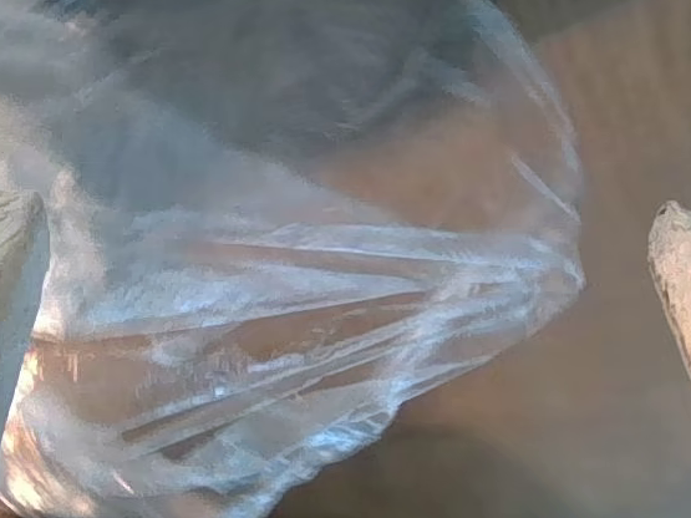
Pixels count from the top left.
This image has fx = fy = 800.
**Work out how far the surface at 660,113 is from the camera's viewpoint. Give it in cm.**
39.1 centimetres

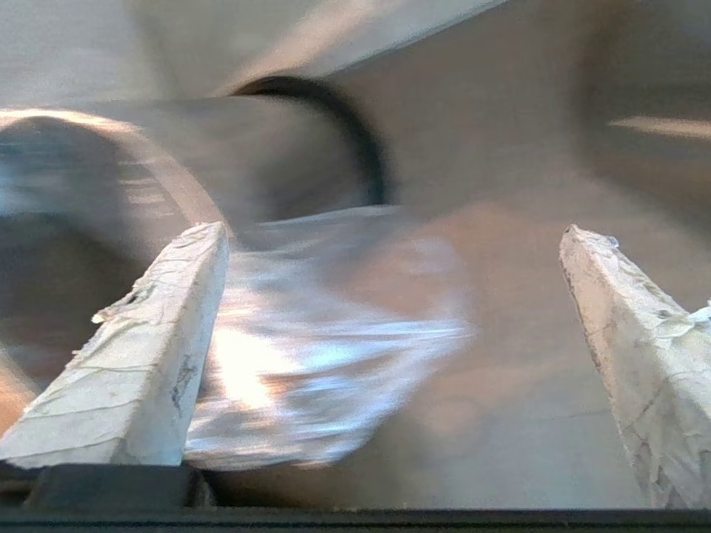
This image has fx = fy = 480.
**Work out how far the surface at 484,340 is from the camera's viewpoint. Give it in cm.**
54.7 centimetres

